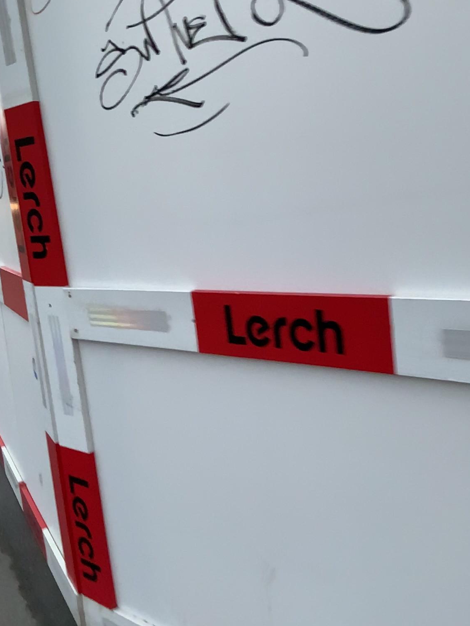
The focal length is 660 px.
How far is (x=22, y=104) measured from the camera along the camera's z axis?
6.00 ft

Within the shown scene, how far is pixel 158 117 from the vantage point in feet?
4.84

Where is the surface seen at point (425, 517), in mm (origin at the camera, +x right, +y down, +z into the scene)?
(361, 387, 1275)

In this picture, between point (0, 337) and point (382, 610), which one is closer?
point (382, 610)

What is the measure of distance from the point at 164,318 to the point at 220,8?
2.34 ft

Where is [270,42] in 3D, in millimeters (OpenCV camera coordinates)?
(68, -519, 1241)

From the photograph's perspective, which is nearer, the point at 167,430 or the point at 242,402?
the point at 242,402

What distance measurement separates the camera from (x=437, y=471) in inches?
48.7

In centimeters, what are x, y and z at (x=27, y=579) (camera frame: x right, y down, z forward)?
(-78, 100, 253)

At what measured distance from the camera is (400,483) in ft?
4.25

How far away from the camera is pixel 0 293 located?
251 cm

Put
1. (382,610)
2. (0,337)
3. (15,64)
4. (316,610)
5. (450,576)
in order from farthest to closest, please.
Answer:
(0,337)
(15,64)
(316,610)
(382,610)
(450,576)

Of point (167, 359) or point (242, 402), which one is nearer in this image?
point (242, 402)

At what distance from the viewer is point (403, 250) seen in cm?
117

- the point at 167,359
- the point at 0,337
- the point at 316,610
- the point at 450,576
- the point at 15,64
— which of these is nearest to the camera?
the point at 450,576

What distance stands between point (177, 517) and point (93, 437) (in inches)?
14.0

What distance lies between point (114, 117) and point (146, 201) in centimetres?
22

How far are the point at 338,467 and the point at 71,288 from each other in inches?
34.7

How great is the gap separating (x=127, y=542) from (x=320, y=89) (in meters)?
1.38

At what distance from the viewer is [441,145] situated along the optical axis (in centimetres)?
108

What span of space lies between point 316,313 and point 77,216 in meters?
0.78

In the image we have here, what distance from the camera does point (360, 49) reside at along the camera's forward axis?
1127 mm

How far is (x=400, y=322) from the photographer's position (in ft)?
3.86
